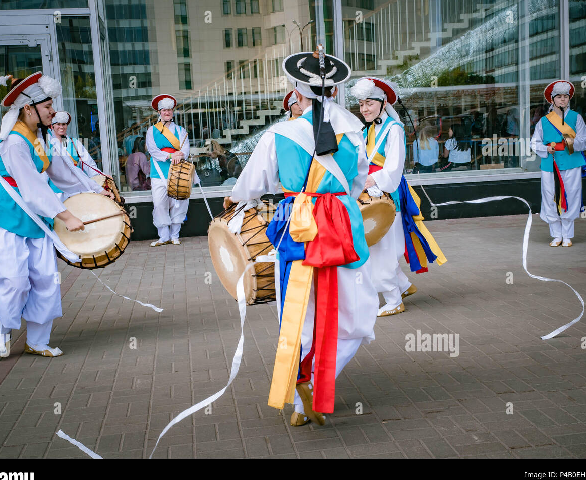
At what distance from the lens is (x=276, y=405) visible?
3385mm

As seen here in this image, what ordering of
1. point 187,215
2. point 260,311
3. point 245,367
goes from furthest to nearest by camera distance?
point 187,215, point 260,311, point 245,367

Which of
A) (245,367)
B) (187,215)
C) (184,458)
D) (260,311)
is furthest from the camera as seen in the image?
(187,215)

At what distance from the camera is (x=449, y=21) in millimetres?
12600

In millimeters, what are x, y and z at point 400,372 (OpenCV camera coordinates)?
(771, 954, 4551)

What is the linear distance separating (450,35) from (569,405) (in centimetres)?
1026

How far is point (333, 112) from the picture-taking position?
141 inches

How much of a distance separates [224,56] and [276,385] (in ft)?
32.1

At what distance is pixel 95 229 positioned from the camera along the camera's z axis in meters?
5.01

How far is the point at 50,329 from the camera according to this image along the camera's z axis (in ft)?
17.1

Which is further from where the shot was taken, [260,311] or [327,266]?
[260,311]

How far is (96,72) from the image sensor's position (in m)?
11.3

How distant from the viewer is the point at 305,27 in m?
12.1

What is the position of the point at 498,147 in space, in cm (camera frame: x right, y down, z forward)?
(411, -184, 1267)

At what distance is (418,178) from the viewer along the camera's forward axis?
12.2 m

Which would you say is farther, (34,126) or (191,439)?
(34,126)

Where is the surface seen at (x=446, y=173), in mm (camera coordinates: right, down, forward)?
(3016, -1310, 12474)

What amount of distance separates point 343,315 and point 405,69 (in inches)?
387

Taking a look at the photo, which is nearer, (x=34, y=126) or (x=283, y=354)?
(x=283, y=354)

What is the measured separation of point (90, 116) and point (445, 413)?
31.1 feet

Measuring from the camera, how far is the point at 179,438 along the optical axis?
3591mm

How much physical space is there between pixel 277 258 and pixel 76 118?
885 cm
